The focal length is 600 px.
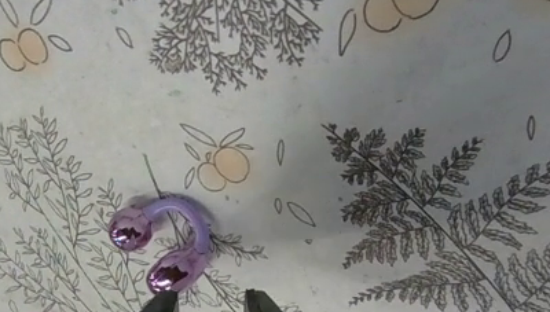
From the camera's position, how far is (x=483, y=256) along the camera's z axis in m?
0.146

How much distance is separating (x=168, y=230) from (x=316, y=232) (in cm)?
4.4

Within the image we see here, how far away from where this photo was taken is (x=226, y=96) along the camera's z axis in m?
0.146

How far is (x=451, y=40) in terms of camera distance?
126 millimetres

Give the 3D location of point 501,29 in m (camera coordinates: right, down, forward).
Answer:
(0.043, -0.024, 0.123)

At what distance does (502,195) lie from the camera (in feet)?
0.452

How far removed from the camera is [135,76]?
150 millimetres

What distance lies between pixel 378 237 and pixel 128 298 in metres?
0.088

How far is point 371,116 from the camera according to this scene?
138mm

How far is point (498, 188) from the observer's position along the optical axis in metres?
0.137

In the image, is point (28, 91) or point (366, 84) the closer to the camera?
point (366, 84)

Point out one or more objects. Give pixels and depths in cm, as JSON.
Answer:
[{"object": "glossy purple earbud", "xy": [179, 272], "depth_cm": 16.1}]

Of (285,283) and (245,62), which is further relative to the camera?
(285,283)

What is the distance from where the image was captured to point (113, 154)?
0.164 metres

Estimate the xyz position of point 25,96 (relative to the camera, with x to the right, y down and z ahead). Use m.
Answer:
(-0.070, -0.017, 0.163)

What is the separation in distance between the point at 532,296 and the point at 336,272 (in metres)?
0.048

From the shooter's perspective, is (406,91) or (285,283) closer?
(406,91)

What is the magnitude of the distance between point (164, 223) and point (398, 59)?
0.263 feet
